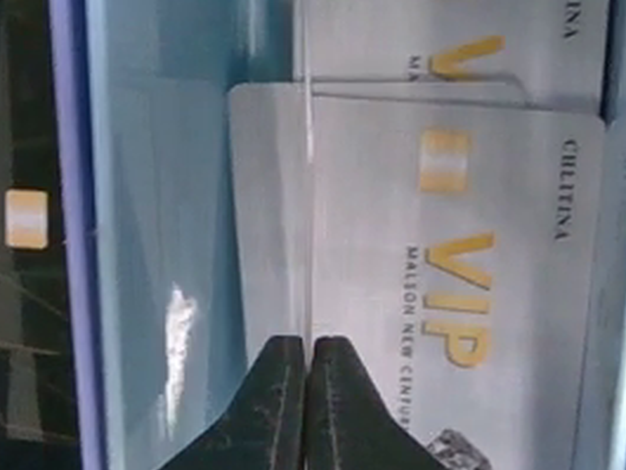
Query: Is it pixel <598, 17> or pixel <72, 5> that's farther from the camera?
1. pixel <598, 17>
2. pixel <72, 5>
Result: 1
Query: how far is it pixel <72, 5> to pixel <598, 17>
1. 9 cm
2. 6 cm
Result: 1
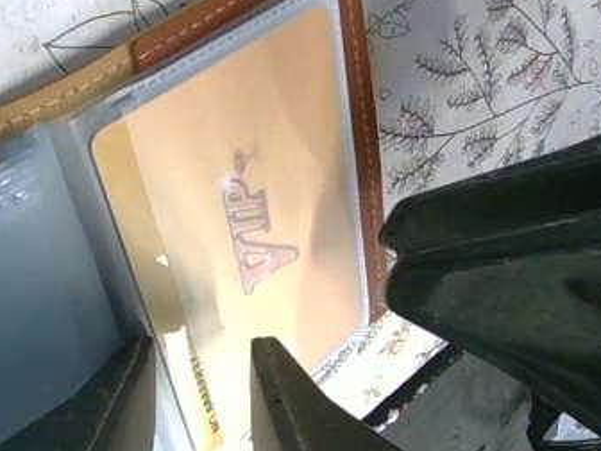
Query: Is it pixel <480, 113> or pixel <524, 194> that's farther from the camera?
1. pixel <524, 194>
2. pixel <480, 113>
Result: 2
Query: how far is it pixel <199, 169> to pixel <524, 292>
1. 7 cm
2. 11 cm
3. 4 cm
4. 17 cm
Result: 1
